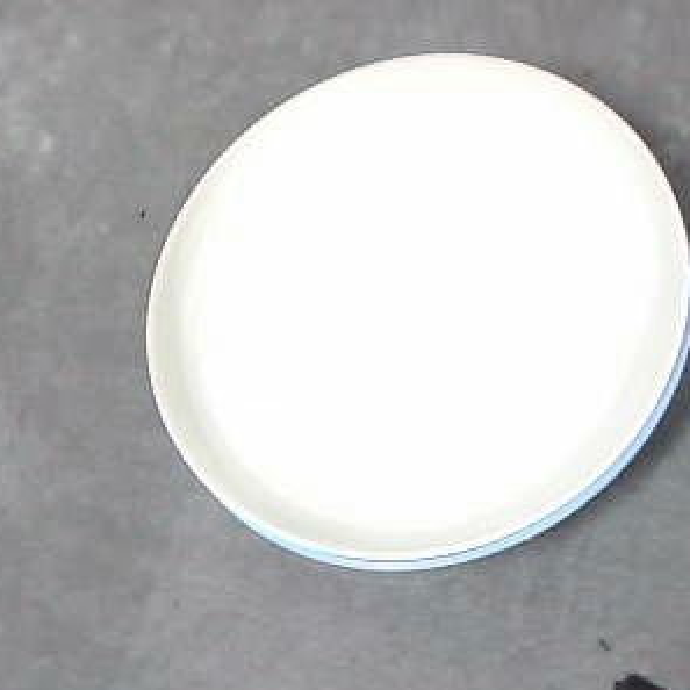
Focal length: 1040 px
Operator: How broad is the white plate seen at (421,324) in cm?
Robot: Around 20.2 cm
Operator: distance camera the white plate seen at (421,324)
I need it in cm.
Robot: Around 41.3 cm
